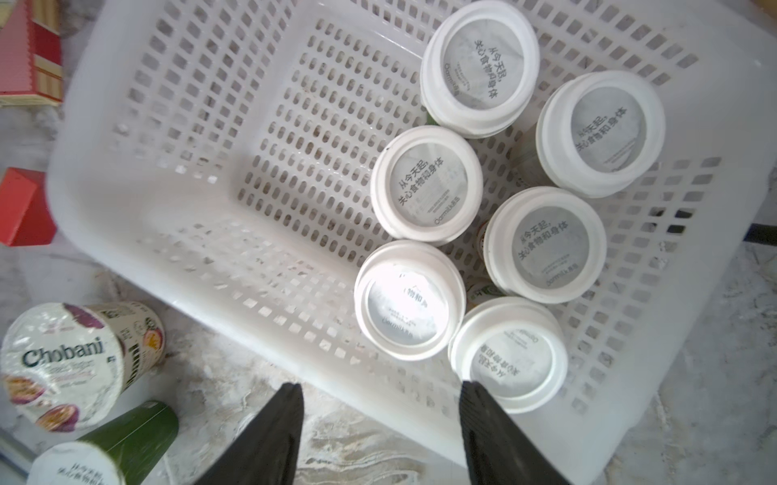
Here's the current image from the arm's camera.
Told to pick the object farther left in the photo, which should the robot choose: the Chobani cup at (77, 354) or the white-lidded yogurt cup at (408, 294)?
the Chobani cup
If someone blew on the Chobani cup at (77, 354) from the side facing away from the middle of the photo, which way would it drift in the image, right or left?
right
